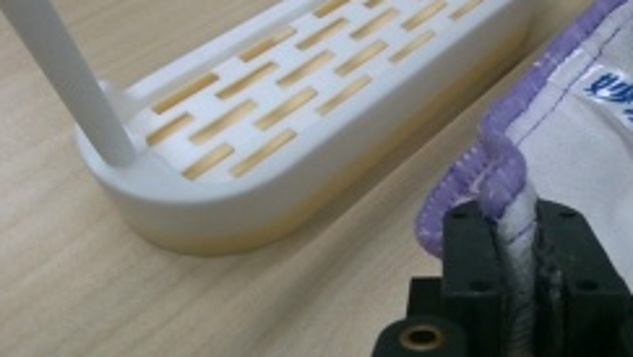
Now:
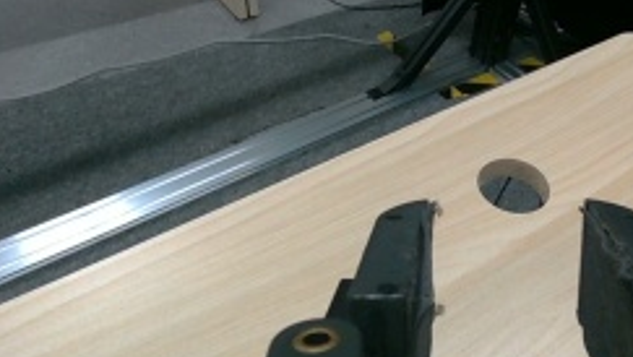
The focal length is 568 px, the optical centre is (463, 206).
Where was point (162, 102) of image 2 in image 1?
hidden
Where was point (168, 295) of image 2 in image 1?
out of view
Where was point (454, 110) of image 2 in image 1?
out of view
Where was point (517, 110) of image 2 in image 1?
out of view
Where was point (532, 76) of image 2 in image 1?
out of view
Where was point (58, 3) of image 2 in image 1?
out of view
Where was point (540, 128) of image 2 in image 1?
out of view
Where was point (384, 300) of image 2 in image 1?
on the gripper
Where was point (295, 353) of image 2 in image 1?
on the gripper
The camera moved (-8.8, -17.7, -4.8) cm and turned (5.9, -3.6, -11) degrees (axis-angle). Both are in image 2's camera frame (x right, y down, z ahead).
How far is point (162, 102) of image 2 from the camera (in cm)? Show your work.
In image 1: hidden, so can't triangulate
Depth by eye: about 126.1 cm
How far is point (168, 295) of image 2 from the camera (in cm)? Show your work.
In image 1: out of view, so can't triangulate
Depth by eye: about 29.3 cm
